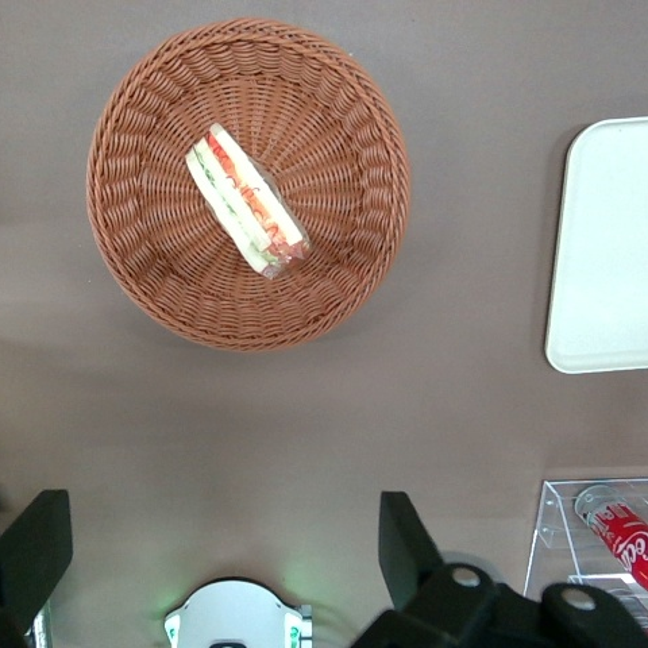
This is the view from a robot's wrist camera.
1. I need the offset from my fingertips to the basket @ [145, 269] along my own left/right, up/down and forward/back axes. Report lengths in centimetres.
Left 10.8 cm, up 5.3 cm, forward 37.1 cm.
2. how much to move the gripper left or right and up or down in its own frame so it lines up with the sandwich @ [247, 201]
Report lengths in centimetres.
Left 0.3 cm, up 11.3 cm.
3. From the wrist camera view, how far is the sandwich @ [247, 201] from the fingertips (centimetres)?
31.5 cm.
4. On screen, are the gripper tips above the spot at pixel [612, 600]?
Yes.
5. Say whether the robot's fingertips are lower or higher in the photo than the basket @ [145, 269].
Lower.
